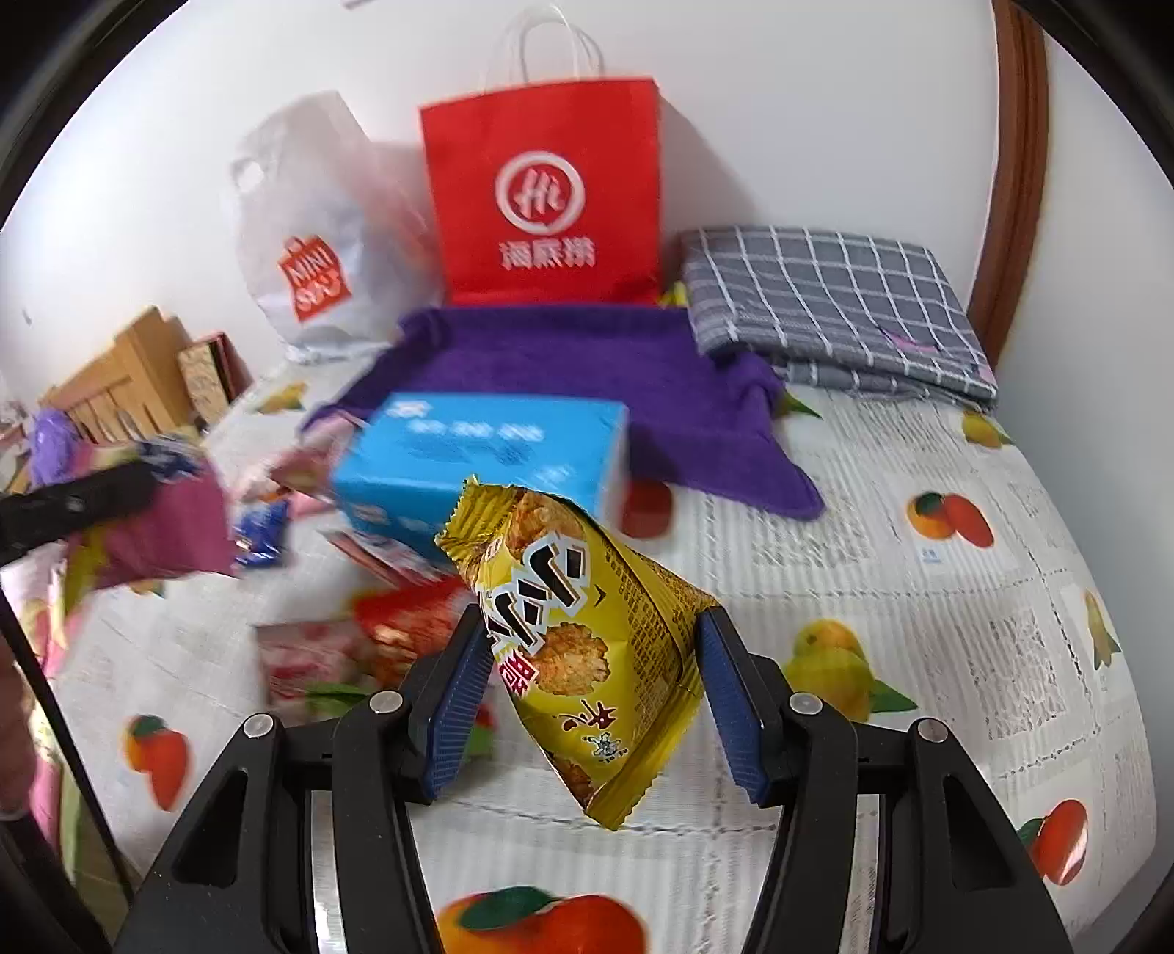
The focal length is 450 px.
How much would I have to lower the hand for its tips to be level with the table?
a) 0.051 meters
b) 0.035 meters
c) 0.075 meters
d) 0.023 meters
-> c
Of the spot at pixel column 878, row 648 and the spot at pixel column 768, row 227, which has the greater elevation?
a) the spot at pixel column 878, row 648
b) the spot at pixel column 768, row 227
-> b
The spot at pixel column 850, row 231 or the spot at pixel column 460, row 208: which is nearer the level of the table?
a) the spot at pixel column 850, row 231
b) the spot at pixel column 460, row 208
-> a
